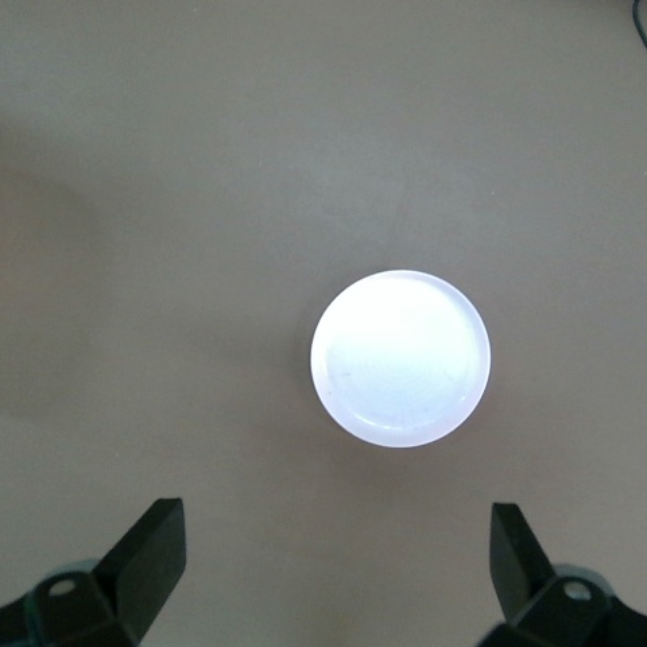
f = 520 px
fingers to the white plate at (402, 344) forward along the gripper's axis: 38.8 cm
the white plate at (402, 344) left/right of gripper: Right
